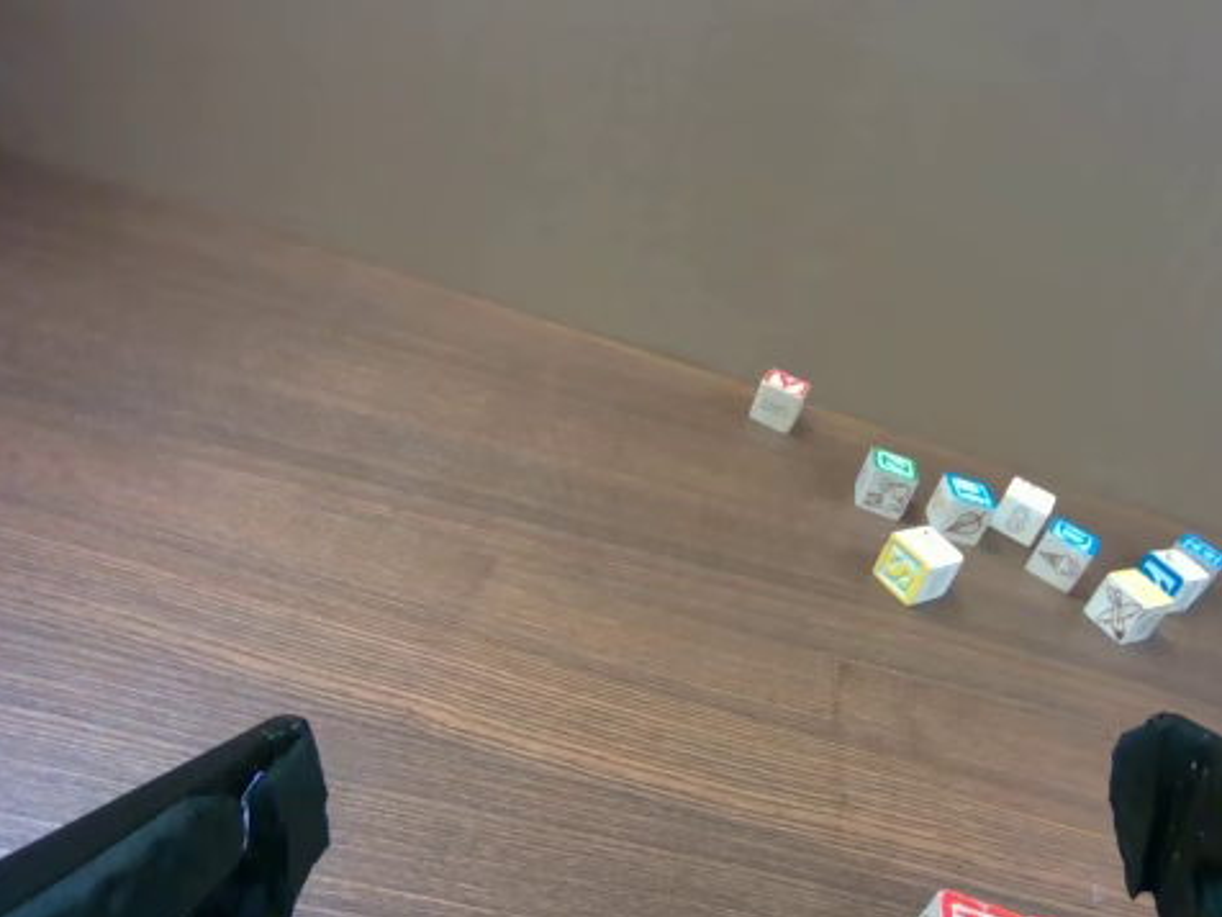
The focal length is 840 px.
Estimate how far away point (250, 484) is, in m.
0.361
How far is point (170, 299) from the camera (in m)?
0.470
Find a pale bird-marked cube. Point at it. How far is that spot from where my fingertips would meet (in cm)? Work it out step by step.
Where the fingertips would meet: at (727, 759), depth ≈ 9.5 cm
Pale bird-marked cube: at (917, 566), depth ≈ 43.6 cm
Ahead = object depth - fingertip depth = 43.6 - 9.5 = 34.1 cm
Right of the fingertips ≈ 9.6 cm
Down from the fingertips ≈ 1.9 cm
Straight-line distance = √(ahead² + right² + down²) = √(34.1² + 9.6² + 1.9²) = 35.5 cm
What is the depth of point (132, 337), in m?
0.426
